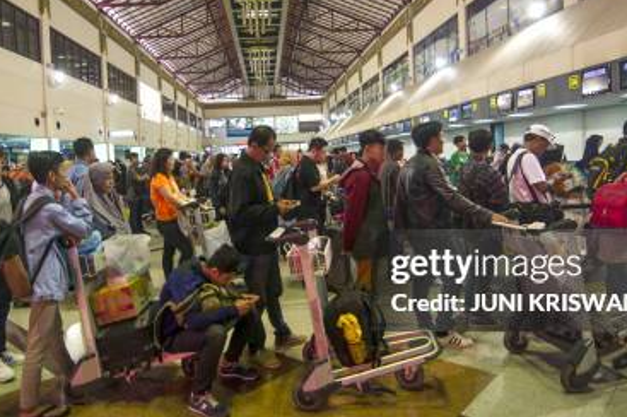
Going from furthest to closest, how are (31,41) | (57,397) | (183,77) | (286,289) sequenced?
1. (183,77)
2. (31,41)
3. (286,289)
4. (57,397)

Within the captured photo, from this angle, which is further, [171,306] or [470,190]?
[470,190]

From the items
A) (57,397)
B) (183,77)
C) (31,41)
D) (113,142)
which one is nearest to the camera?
(57,397)

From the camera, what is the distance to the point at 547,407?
9.92 ft

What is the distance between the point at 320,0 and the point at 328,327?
2149 cm

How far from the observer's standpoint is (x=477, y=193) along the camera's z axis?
4.16 m

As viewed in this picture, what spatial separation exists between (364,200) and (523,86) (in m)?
7.08

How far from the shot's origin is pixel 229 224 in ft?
11.5

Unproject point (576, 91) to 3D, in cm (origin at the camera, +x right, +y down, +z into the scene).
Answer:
(419, -192, 787)

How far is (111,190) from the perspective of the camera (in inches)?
249

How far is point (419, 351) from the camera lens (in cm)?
323

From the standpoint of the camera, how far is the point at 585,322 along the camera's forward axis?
3476mm

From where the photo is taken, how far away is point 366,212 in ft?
12.9

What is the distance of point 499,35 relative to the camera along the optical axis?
1235cm

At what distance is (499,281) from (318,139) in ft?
10.1

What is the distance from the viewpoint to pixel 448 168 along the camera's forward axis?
398 inches

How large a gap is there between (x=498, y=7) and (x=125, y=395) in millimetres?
12710

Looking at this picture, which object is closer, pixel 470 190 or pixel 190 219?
pixel 470 190

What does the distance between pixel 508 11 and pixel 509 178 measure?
9.46m

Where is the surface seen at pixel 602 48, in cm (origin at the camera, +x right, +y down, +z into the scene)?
(428, -242, 729)

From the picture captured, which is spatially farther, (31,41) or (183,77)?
(183,77)

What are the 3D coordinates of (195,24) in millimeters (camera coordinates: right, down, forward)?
(-6337, -9849, 24233)

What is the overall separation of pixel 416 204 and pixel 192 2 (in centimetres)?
2071
